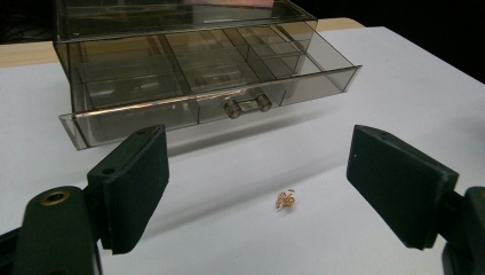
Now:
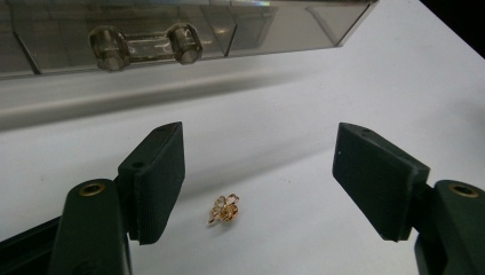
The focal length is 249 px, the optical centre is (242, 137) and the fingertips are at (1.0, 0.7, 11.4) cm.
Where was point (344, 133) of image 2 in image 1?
[361, 135]
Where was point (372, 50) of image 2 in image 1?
[376, 89]
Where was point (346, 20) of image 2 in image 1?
[346, 77]
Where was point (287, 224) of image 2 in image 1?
[329, 209]
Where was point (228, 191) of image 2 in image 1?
[286, 189]
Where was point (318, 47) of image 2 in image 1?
[331, 94]
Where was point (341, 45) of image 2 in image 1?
[346, 91]
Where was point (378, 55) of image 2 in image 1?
[381, 91]
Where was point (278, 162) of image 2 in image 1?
[316, 170]
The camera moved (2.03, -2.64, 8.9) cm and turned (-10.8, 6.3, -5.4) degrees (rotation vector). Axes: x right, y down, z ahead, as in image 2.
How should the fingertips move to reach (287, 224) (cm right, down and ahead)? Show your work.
Same point in image 1: (329, 209)
Lens distortion: small
Corrected for the turn = (329, 209) rotated by (10.8, -6.3, 5.4) degrees = (292, 165)
Disparity in y = 165 - 224 = -59 px
Pixels from centre = 165 - 137 = 28 px
Depth = (focal length * move down - pixels from centre * move ahead) / disparity = (249 * (-2.64) - 28 * 8.9) / (-59) = (-657.36 - 249.2) / (-59) = -906.56 / (-59) = 15.4 cm
Right of the camera = (x - centre x) * depth / focal length = (287 - 242) * 15.4 / 249 = 2.8 cm
Down from the camera = (y - centre y) * depth / focal length = (224 - 137) * 15.4 / 249 = 5.4 cm
Offset = (right, down, depth) - fingertips = (2.8, 5.4, 15.4) - (1.0, 0.7, 11.4) = (1.8, 4.7, 4.0) cm
Would the fingertips close on that exact spot? no
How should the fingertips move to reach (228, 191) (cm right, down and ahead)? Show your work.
Same point in image 1: (286, 189)
Lens distortion: small
Corrected for the turn = (286, 189) rotated by (10.8, -6.3, 5.4) degrees = (255, 143)
Disparity in y = 143 - 191 = -48 px
Pixels from centre = 143 - 137 = 6 px
Depth = (focal length * move down - pixels from centre * move ahead) / disparity = (249 * (-2.64) - 6 * 8.9) / (-48) = (-657.36 - 53.4) / (-48) = -710.76 / (-48) = 14.8 cm
Right of the camera = (x - centre x) * depth / focal length = (228 - 242) * 14.8 / 249 = -0.8 cm
Down from the camera = (y - centre y) * depth / focal length = (191 - 137) * 14.8 / 249 = 3.2 cm
Offset = (right, down, depth) - fingertips = (-0.8, 3.2, 14.8) - (1.0, 0.7, 11.4) = (-1.8, 2.5, 3.4) cm
Would the fingertips close on that exact spot? no
